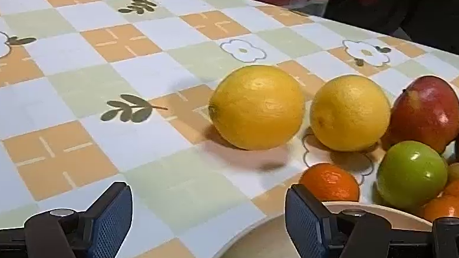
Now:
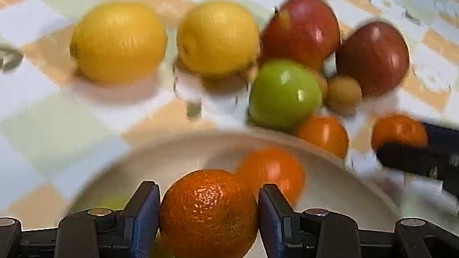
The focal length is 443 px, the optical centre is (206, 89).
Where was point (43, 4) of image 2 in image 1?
[173, 60]
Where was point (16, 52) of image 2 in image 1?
[146, 104]
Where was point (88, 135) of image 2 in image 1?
[219, 196]
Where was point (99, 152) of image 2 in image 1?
[231, 213]
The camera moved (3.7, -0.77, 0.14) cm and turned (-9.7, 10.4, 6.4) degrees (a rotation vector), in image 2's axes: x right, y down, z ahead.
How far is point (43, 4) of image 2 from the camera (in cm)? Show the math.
Match in image 1: (173, 60)
Lens distortion: too large to triangulate
Estimated depth ≈ 35.1 cm
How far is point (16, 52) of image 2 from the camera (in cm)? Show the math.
Match in image 1: (146, 104)
Lens distortion: too large to triangulate
Estimated depth ≈ 30.0 cm
